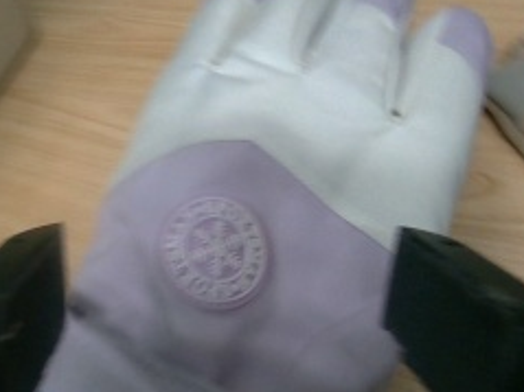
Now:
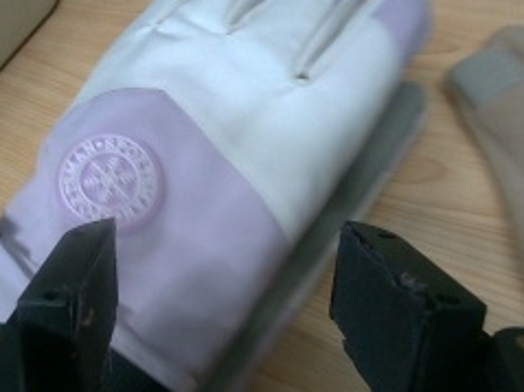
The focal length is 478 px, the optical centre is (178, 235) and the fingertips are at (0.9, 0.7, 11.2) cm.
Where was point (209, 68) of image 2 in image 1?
[293, 113]
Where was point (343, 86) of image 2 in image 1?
[440, 121]
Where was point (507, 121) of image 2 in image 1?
out of view
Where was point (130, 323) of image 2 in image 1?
out of view
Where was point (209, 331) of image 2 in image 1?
out of view
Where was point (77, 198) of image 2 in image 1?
[187, 274]
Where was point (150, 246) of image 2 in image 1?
[269, 314]
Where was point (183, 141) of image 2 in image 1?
[282, 194]
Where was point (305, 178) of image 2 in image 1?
[428, 224]
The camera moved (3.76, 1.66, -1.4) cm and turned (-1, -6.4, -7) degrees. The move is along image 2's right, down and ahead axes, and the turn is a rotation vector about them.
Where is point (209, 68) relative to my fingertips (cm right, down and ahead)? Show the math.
Same point in image 1: (293, 113)
Lens distortion: small
With the camera's turn undone = (293, 113) rotated by (1, 6.4, 7) degrees = (367, 118)
Parallax in x = 367 - 209 = 158 px
Pixels from centre = 367 - 178 = 189 px
Depth = (focal length * move right - pixels from centre * move ahead) / parallax = (478 * 3.76 - 189 * (-1.4)) / 158 = (1797.28 - (-264.6)) / 158 = 2061.88 / 158 = 13.0 cm
Right of the camera = (x - centre x) * depth / focal length = (209 - 178) * 13.0 / 478 = 0.8 cm
Down from the camera = (y - centre y) * depth / focal length = (68 - 235) * 13.0 / 478 = -4.5 cm
From the fingertips = (right, down, depth) - fingertips = (0.8, -4.5, 13.0) - (0.9, 0.7, 11.2) = (-0.1, -5.2, 1.8) cm
Would closing now pinch that exact spot? no
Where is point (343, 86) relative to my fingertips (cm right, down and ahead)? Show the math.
Same point in image 1: (440, 121)
Lens distortion: small
With the camera's turn undone = (440, 121) rotated by (1, 6.4, 7) degrees = (529, 142)
Parallax in x = 529 - 343 = 186 px
Pixels from centre = 529 - 178 = 351 px
Depth = (focal length * move right - pixels from centre * move ahead) / parallax = (478 * 3.76 - 351 * (-1.4)) / 186 = (1797.28 - (-491.4)) / 186 = 2288.68 / 186 = 12.3 cm
Right of the camera = (x - centre x) * depth / focal length = (343 - 178) * 12.3 / 478 = 4.2 cm
Down from the camera = (y - centre y) * depth / focal length = (86 - 235) * 12.3 / 478 = -3.8 cm
From the fingertips = (right, down, depth) - fingertips = (4.2, -3.8, 12.3) - (0.9, 0.7, 11.2) = (3.3, -4.5, 1.1) cm
Would closing now pinch that exact spot? no
